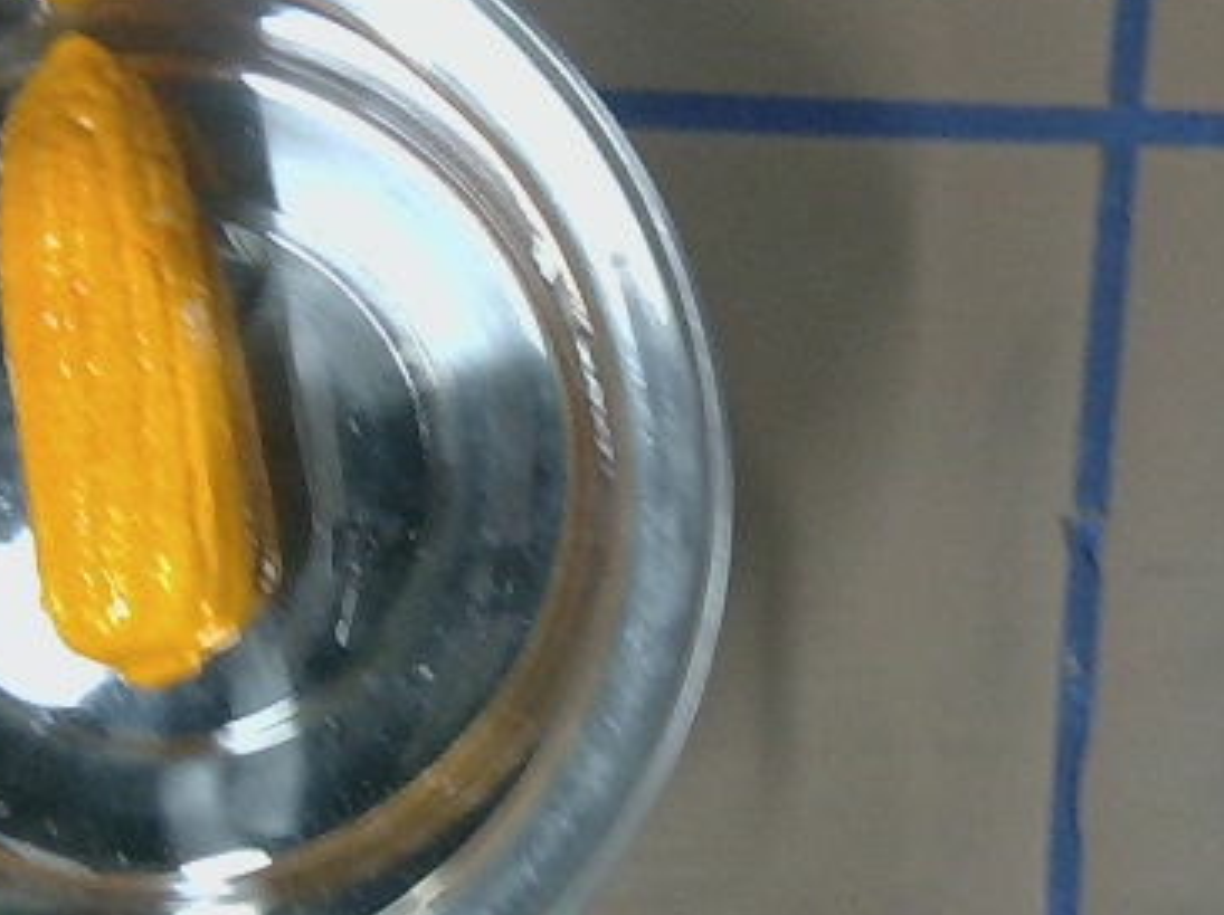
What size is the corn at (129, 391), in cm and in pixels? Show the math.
Actual size ≈ 13.5 cm
Edges: (73, 34), (175, 683)
Size in pixels = √((175 - 73)² + (683 - 34)²) = 657 px
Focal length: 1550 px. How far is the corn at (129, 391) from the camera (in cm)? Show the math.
Distance = focal length × actual size / size in pixels = 1550 × 13.5 / 657 = 31.8 cm
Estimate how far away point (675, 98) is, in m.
0.398
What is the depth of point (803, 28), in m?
0.398
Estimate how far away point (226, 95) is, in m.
0.344
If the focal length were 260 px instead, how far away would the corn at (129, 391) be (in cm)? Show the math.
Distance = focal length × actual size / size in pixels = 260 × 13.5 / 657 = 5.3 cm
